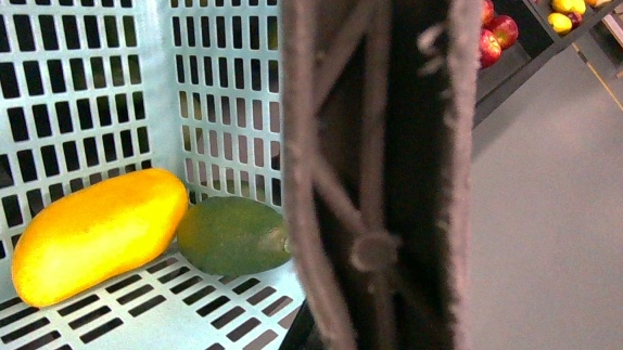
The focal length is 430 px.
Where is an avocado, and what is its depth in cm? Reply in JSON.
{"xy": [234, 235], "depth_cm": 28.7}
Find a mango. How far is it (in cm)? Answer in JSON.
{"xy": [97, 235], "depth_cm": 26.5}
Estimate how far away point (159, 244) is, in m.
0.29
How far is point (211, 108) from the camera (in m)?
0.31
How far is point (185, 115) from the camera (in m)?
0.33
